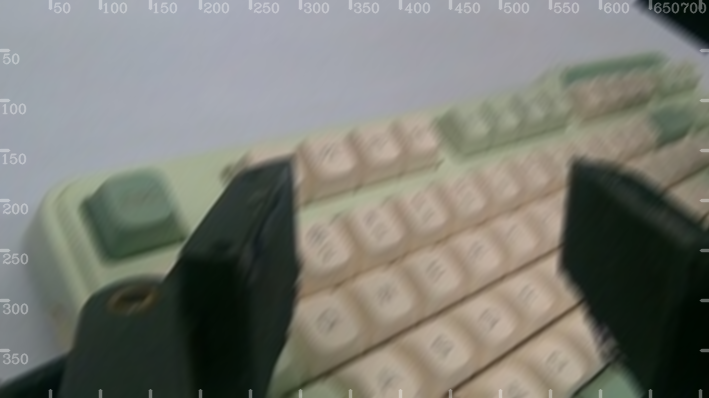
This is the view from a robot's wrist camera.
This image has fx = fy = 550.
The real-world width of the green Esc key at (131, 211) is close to 1.9 centimeters.
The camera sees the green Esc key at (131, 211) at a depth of 12.6 centimeters.
